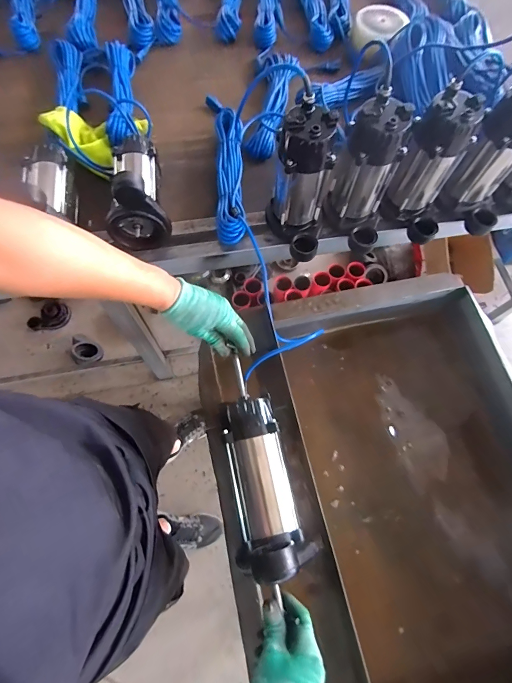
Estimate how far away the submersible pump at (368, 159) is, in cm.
64.4
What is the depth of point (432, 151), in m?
0.62
